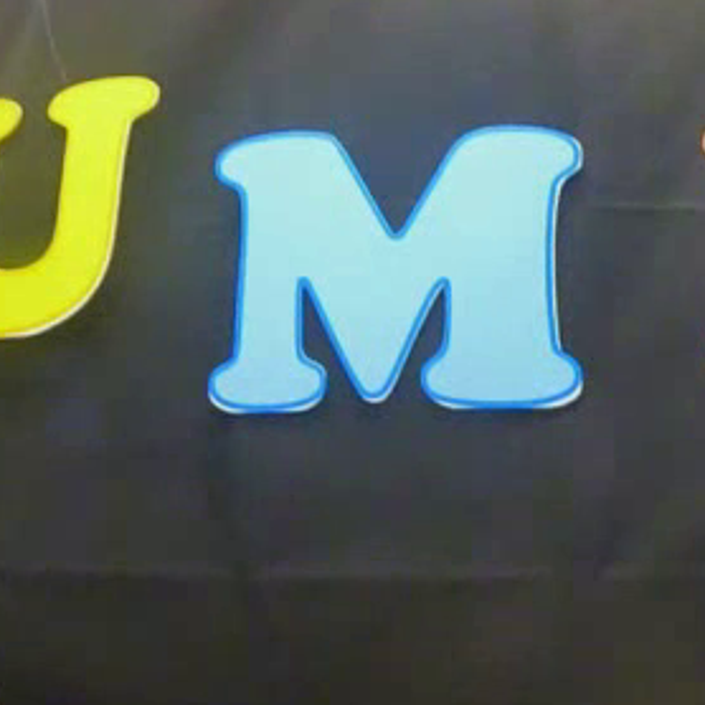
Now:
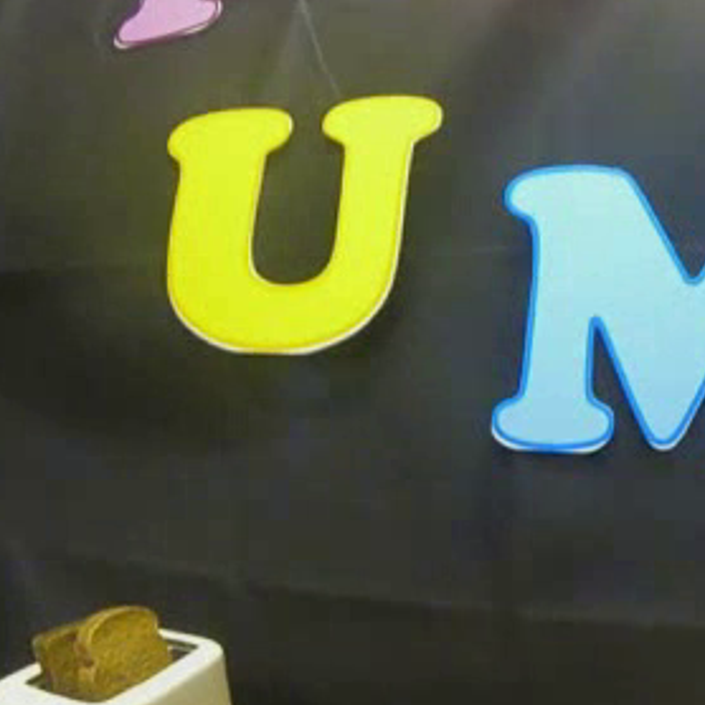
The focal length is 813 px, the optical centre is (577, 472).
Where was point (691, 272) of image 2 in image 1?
[394, 228]
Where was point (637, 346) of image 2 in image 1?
[345, 303]
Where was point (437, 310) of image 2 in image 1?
[158, 284]
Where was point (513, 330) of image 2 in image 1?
[226, 297]
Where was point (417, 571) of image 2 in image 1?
[148, 544]
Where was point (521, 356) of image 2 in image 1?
[234, 321]
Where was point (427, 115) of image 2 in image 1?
[145, 93]
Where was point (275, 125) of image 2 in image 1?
[4, 114]
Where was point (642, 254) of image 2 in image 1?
[348, 214]
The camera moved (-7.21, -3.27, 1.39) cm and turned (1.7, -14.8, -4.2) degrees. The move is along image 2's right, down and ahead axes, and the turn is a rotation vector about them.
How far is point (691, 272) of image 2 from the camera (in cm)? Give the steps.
Match in image 1: (394, 228)
Lens distortion: too large to triangulate
Depth by eye ≈ 72.5 cm
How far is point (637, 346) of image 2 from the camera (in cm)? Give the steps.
Match in image 1: (345, 303)
Lens distortion: too large to triangulate
Depth by eye ≈ 73.7 cm
